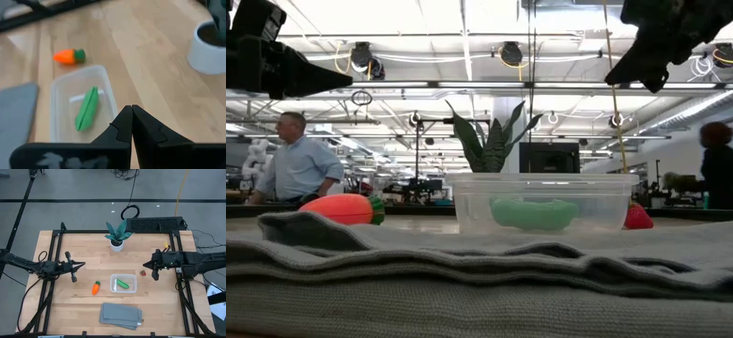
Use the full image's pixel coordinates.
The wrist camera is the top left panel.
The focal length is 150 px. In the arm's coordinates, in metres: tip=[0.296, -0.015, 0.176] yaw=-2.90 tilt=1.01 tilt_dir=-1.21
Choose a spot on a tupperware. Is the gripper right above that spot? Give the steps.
Tupperware: pixel (67, 119)
Going straight down, the gripper lands at: (143, 159)
Error right in the image ≈ -0.147 m
Error up in the image ≈ 0.077 m
Image right, in the arm's axes = (cos(yaw), sin(yaw)) = (cos(-2.90), sin(-2.90)) = (-0.971, -0.239)
Image up, in the arm's axes = (-sin(yaw), cos(yaw)) = (0.239, -0.971)
Move = error right * image right + error up * image up = -0.147 * (-0.971, -0.239) + 0.077 * (0.239, -0.971) = (0.161, -0.040) m
Target = tip + move = (0.296, -0.015) + (0.161, -0.040) = (0.457, -0.055) m
Length of the move = sqrt(0.161^2 + (-0.040)^2) = 0.166 m
Lined up (within 0.02 m)? 0.166 >= 0.02, so no
